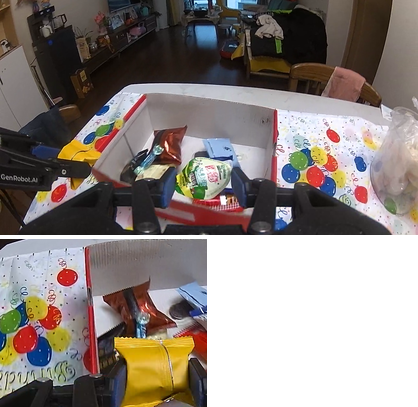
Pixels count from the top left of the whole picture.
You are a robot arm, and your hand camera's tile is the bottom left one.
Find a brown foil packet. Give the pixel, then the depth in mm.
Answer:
[139,308], 336 mm

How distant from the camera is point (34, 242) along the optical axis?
0.540 metres

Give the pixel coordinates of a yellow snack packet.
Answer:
(156, 372)

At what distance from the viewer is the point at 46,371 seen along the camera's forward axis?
343mm

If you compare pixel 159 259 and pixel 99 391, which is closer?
pixel 99 391

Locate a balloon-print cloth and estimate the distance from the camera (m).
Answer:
[32, 317], 0.397 m

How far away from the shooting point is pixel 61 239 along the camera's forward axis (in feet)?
1.772

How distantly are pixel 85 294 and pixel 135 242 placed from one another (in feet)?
0.435

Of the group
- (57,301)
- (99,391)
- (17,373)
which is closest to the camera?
(99,391)

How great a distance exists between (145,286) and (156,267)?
0.050 metres

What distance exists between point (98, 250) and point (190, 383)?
273 mm

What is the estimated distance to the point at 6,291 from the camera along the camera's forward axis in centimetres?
44.8

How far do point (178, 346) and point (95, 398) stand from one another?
8.1cm

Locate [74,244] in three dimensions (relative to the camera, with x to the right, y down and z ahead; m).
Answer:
(-0.072, -0.175, 0.524)

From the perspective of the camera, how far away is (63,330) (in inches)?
15.20

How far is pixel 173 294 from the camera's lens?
418 mm

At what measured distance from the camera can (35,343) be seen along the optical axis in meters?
0.372

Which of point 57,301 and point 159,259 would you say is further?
point 57,301

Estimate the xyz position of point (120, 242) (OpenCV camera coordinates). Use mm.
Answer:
(23, -121, 347)

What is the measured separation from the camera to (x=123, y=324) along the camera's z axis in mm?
334
